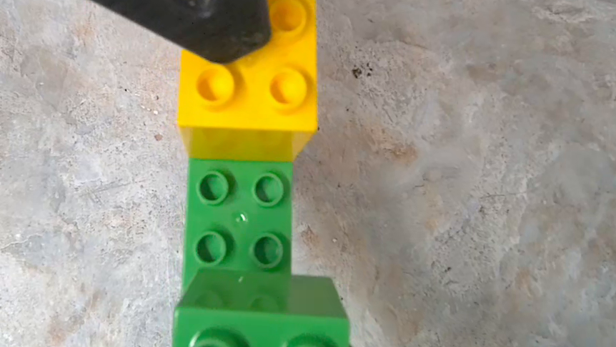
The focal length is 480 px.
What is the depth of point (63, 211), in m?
0.239
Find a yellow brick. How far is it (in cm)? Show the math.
Pixel: (247, 103)
Edge pixels: (179, 77), (316, 77)
Size in the image = 316 - 179 = 137 px
Physical size: about 3.1 cm
Depth = focal length * physical size / size in the image = 480 * 3.1 / 137 = 10.9 cm
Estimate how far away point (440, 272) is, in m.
0.238
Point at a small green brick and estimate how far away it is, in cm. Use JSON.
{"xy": [261, 326], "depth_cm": 8.7}
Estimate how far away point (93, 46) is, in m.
0.262
